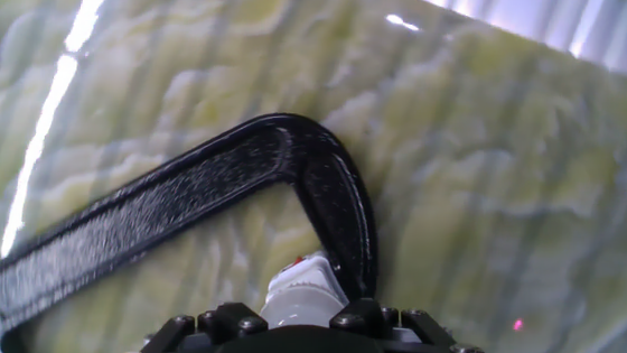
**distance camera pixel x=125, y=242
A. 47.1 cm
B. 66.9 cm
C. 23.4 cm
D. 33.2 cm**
D

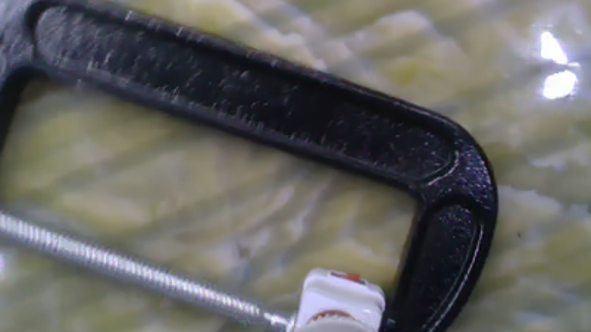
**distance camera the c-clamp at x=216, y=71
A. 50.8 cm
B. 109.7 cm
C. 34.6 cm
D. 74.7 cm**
C

